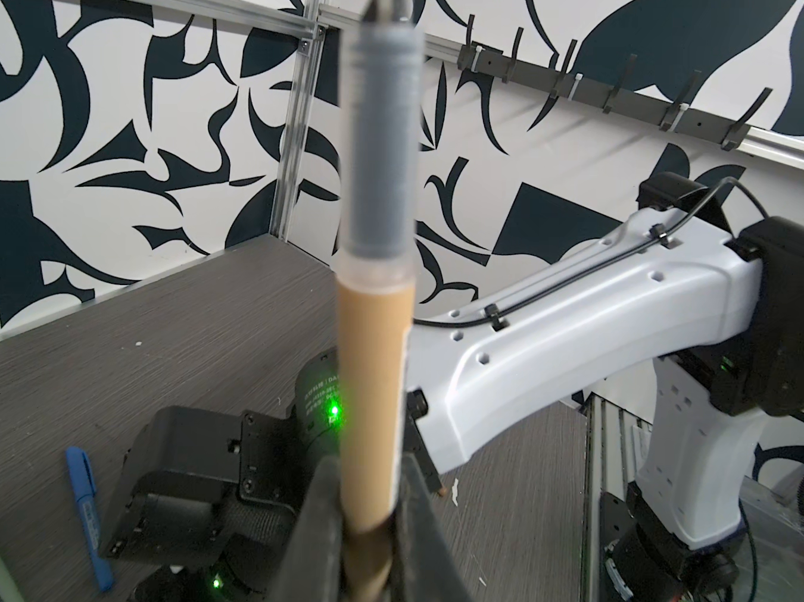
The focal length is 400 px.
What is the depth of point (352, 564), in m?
0.075
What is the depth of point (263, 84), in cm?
76.3
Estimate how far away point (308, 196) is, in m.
0.919
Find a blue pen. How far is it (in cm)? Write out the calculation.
Location: (77, 459)
Endpoints: (75, 446), (105, 590)
Apparent size = √((105 − 75)² + (590 − 446)²) = 147 px
Actual size ≈ 13.2 cm
Distance = focal length × actual size / apparent size = 400 × 13.2 / 147 = 35.9 cm
